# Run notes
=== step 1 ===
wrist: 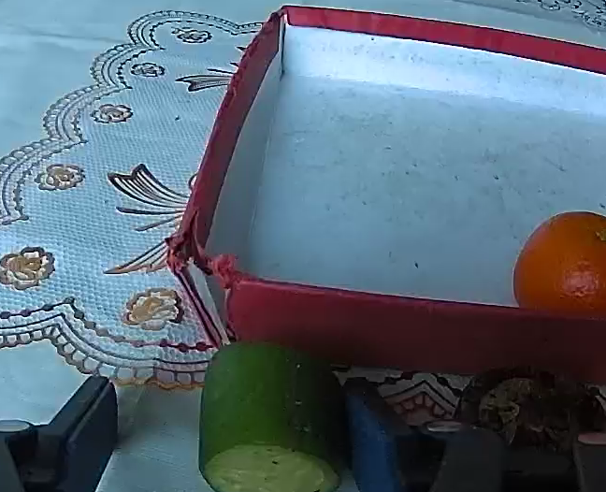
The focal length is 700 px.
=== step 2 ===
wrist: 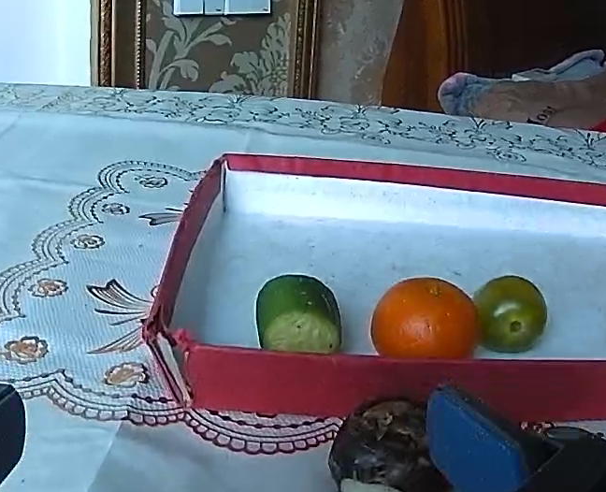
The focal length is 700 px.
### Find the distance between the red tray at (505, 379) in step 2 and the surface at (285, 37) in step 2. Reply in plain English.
Roughly 0.973 m.

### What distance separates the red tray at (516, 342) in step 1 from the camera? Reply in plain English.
0.175 m or so.

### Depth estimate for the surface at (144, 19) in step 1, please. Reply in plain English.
Maybe 0.387 m.

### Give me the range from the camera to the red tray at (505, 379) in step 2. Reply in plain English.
About 0.241 m from the camera.

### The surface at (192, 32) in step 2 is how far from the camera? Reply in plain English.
1.005 m from the camera.

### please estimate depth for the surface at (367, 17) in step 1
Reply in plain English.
The camera is 0.316 m from the surface at (367, 17) in step 1.

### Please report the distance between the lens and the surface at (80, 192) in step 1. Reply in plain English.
Looks like 0.245 m.

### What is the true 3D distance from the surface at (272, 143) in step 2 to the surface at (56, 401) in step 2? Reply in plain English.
The distance is about 0.348 m.

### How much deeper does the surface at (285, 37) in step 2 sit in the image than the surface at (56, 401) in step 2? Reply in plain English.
0.887 m behind.

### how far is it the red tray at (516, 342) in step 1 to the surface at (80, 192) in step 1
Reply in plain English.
It comes to 0.159 m.

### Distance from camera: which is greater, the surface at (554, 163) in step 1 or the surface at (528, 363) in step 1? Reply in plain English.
The surface at (554, 163) in step 1 lies farther out.

